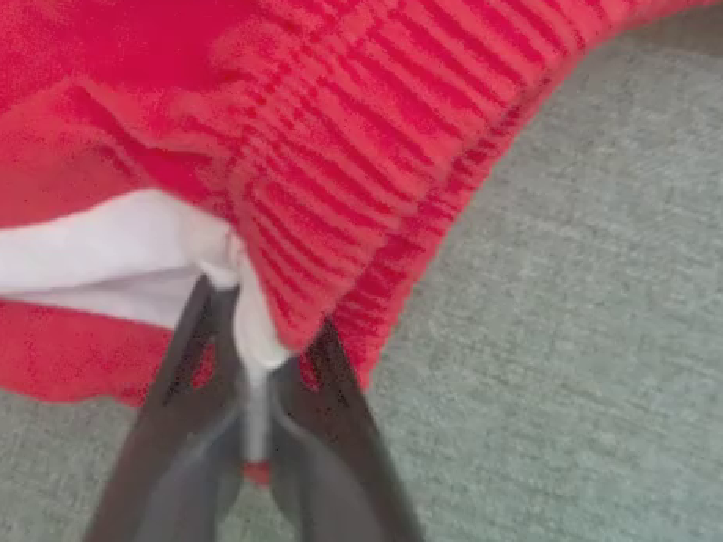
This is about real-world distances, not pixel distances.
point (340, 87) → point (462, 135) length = 0.6 inches
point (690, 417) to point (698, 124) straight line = 1.6 inches
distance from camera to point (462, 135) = 3.8 inches
